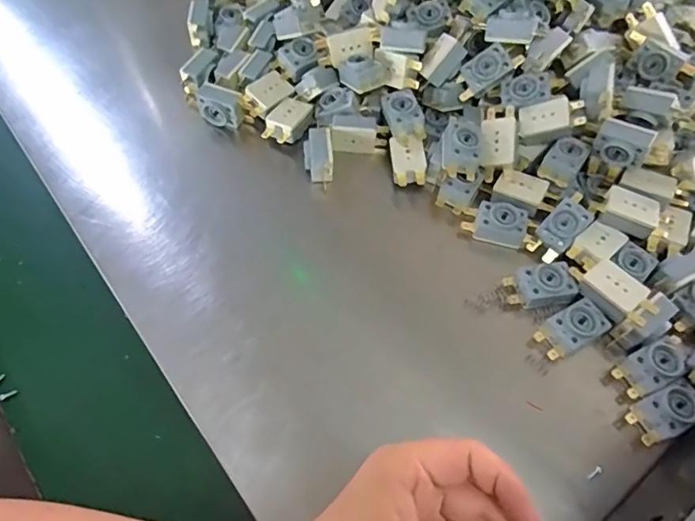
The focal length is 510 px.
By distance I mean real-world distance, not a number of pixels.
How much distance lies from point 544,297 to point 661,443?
11.5cm

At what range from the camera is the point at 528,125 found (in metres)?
0.411

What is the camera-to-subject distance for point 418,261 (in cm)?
39.8

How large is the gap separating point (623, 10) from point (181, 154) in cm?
41.3

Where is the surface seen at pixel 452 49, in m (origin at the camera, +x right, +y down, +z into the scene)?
(0.085, -0.171, 0.413)

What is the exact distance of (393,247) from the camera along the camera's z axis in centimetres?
40.1

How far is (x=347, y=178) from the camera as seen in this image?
0.436 m

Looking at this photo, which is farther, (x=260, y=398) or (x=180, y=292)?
(x=180, y=292)

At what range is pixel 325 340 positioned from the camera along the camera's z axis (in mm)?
357

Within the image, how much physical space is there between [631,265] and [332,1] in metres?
0.379

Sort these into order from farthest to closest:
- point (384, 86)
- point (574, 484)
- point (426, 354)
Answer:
1. point (384, 86)
2. point (426, 354)
3. point (574, 484)

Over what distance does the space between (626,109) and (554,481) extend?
290mm

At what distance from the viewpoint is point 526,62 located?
1.372 ft

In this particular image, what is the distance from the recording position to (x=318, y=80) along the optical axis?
0.441 m

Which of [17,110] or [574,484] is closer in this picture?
[574,484]

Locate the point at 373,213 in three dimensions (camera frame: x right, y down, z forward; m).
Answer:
(0.021, -0.039, 0.417)

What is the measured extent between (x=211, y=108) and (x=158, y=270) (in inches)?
6.17

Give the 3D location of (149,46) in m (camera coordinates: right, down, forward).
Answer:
(-0.299, -0.323, 0.769)

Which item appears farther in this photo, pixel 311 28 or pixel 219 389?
pixel 311 28

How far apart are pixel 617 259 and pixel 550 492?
0.173 metres

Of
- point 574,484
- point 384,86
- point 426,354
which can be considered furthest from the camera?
point 384,86

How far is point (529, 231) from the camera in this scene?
0.400 metres

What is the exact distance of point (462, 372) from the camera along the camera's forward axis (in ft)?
1.176
